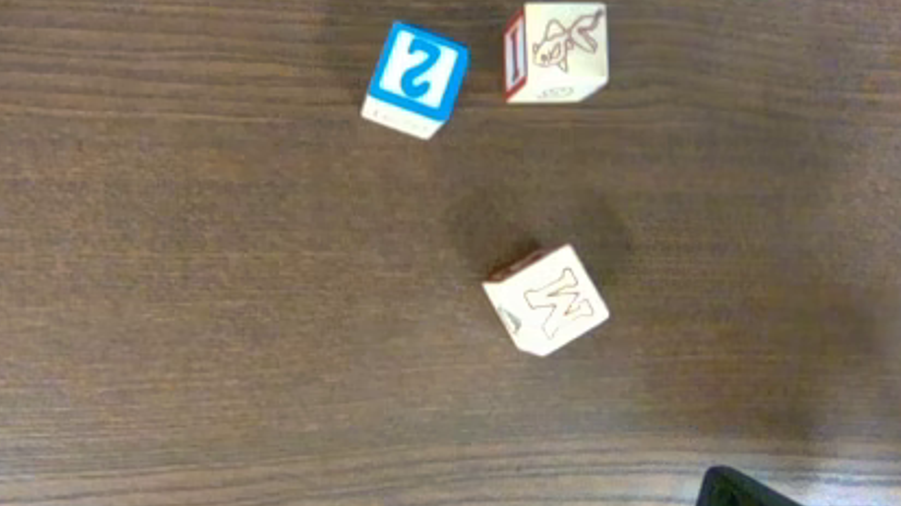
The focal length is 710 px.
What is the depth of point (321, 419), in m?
0.277
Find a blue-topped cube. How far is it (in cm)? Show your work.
Position in the image: (424, 62)
Endpoints: (377, 68), (457, 97)
Size in pixels = √((457 − 377)² + (97 − 68)²) = 85 px
Physical size ≈ 3.0 cm
Distance from the camera = focal length × physical size ÷ size in pixels = 710 × 3.0 ÷ 85 = 25.1 cm
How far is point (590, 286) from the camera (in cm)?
25.4
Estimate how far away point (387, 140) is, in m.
0.283
